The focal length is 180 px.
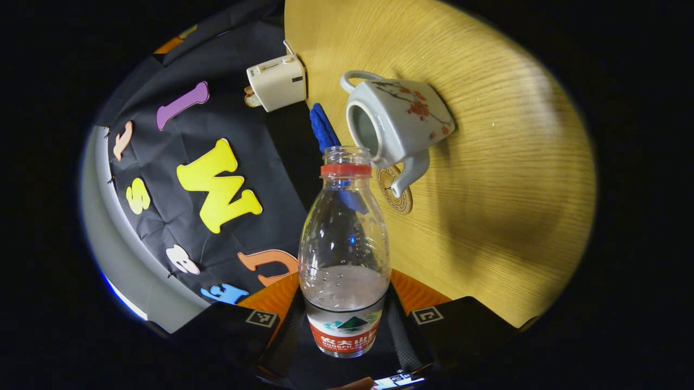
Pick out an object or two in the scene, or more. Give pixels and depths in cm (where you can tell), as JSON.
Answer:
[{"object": "coaster", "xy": [400, 205]}, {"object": "lidless white teapot", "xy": [393, 122], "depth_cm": 8.0}]

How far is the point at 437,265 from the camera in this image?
0.213 m

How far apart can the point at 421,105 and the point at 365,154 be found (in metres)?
0.053

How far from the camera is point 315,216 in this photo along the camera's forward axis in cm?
8.9

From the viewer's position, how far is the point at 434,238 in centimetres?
20.4

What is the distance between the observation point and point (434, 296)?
7.6cm

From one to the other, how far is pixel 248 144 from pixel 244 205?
25.5 centimetres

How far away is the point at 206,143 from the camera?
0.471m

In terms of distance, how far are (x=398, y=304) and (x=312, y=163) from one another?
1.858ft

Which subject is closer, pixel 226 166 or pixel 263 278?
pixel 226 166

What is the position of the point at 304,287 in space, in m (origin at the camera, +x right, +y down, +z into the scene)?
(-0.025, 0.060, 0.086)

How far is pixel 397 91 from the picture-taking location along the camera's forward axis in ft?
0.267

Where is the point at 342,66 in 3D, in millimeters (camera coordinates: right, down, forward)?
(-7, -269, 226)

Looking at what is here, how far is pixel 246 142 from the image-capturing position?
1.686 feet

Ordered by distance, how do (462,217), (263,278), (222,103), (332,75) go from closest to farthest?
1. (462,217)
2. (332,75)
3. (222,103)
4. (263,278)

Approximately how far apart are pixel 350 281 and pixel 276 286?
0.055m

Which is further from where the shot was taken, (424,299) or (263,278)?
(263,278)

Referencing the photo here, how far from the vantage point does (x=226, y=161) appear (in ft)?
1.685
